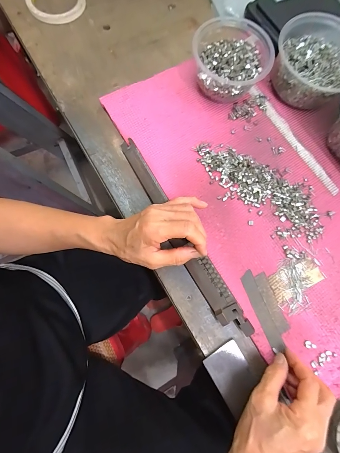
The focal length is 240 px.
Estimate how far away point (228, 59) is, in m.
0.33
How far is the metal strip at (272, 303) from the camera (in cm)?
31.6
